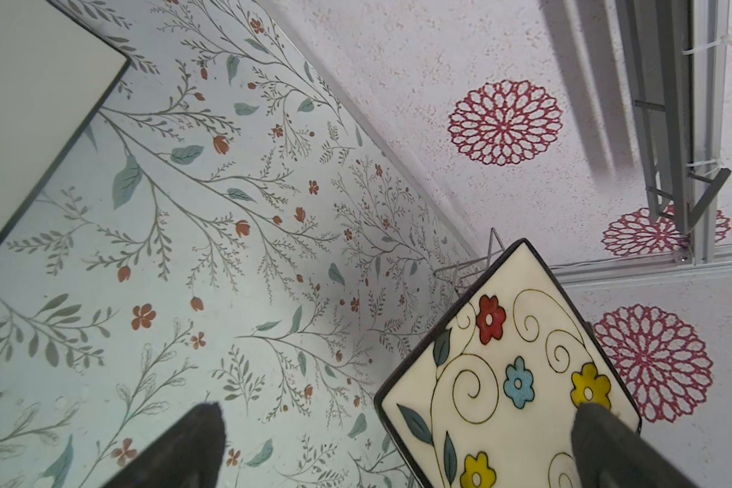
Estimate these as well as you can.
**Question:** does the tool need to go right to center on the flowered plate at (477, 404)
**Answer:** yes

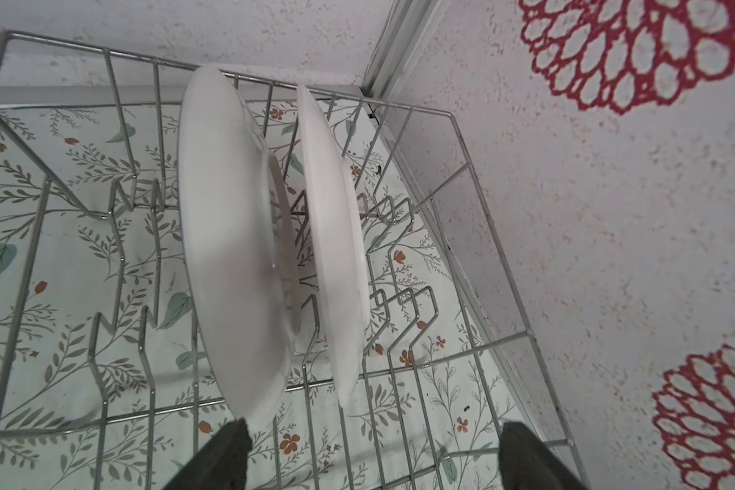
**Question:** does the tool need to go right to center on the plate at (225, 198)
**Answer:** no

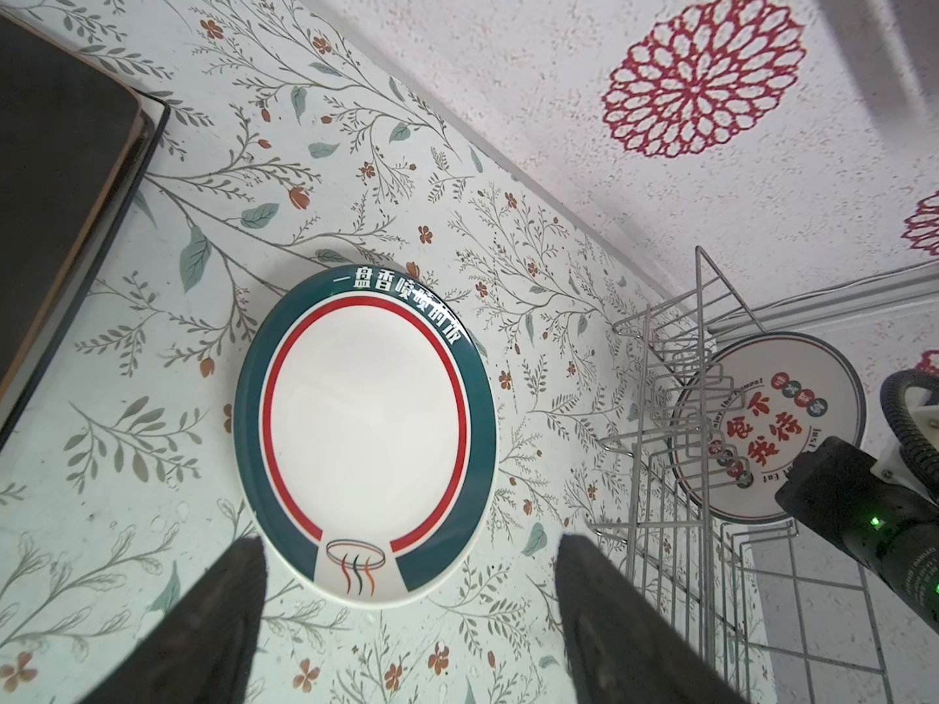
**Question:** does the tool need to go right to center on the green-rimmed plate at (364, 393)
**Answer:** no

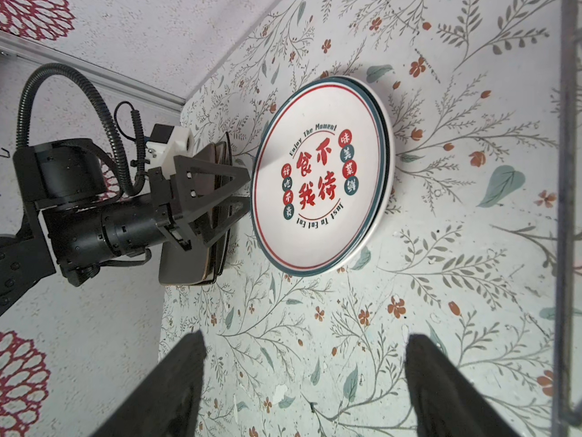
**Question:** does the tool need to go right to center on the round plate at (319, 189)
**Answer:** yes

